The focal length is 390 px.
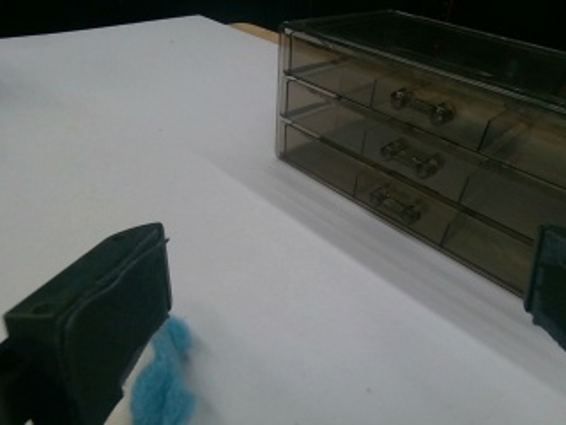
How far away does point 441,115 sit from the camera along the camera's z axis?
205mm

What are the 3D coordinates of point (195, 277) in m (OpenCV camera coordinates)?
(-0.048, 0.036, 0.219)

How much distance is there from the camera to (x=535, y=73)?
0.264 m

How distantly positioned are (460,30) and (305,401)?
292 mm

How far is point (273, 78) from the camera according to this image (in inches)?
18.65

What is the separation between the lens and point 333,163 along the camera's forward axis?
278 millimetres

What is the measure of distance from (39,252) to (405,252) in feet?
0.714

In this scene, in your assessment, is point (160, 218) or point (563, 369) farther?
point (160, 218)

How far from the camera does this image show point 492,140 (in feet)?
0.623

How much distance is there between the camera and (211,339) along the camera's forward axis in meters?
0.189

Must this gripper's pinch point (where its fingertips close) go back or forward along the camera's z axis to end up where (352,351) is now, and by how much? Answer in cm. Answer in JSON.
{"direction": "forward", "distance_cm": 7.3}

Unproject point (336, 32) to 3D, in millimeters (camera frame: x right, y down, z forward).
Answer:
(41, -135, 286)

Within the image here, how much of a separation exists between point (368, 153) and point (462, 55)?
13.2 cm

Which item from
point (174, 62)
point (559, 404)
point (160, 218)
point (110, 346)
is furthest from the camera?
point (174, 62)

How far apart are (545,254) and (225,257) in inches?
7.01

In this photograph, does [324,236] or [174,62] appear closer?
[324,236]

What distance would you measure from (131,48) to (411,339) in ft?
1.734

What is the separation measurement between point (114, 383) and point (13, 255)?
200 millimetres

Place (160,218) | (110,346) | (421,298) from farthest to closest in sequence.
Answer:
(160,218)
(421,298)
(110,346)

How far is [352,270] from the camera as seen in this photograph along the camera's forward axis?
0.742ft

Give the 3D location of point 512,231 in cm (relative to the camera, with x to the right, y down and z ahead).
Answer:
(12.4, 1.0, 19.9)

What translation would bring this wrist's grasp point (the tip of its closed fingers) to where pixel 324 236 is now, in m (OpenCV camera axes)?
(0.010, 0.009, 0.138)

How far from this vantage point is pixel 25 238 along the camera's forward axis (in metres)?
0.241

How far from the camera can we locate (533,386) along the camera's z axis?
170 mm

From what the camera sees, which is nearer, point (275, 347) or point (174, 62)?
point (275, 347)

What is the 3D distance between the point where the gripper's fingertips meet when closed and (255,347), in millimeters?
99

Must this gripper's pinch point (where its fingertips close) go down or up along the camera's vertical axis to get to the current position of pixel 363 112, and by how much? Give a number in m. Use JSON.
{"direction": "up", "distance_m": 0.070}
